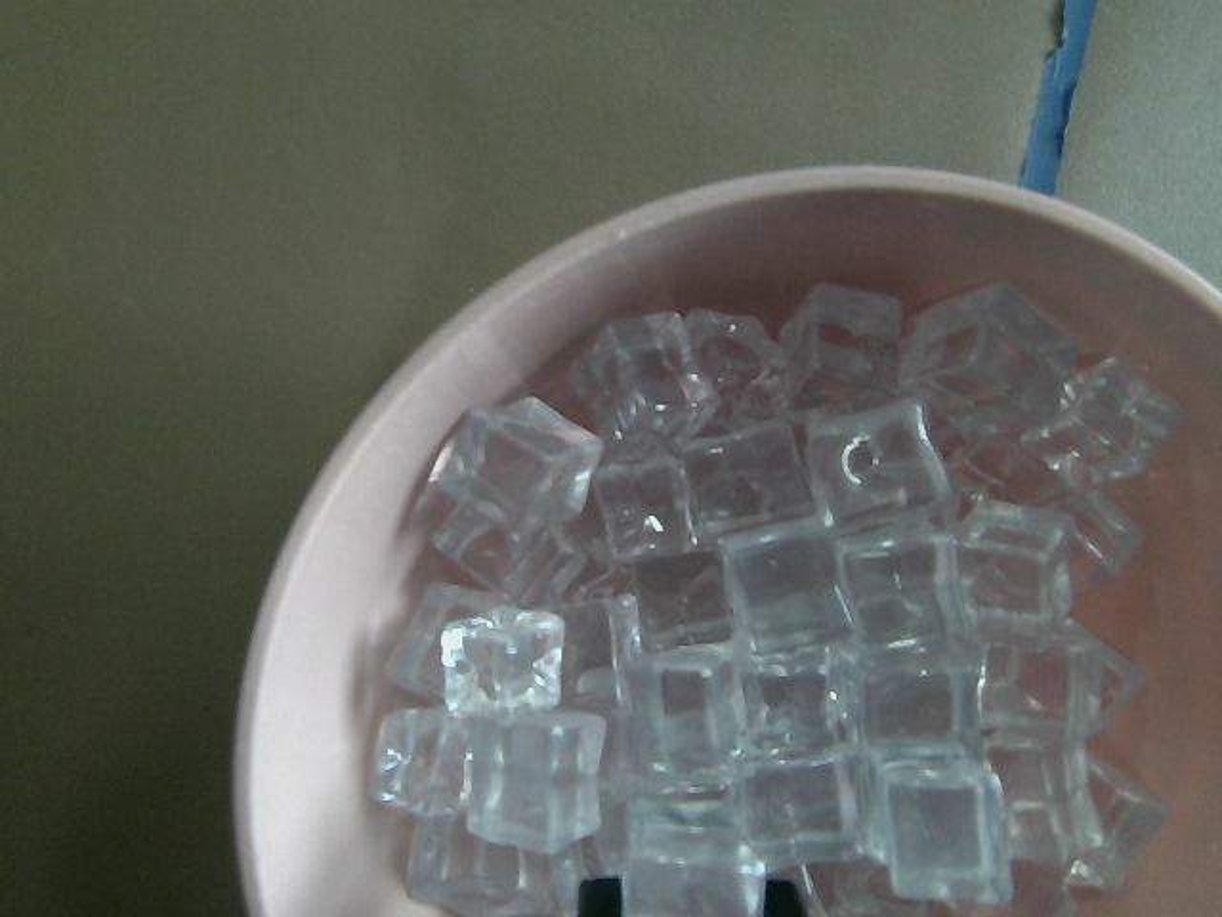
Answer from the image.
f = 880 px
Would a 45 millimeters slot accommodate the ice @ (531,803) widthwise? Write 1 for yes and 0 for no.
1
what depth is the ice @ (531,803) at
178 millimeters
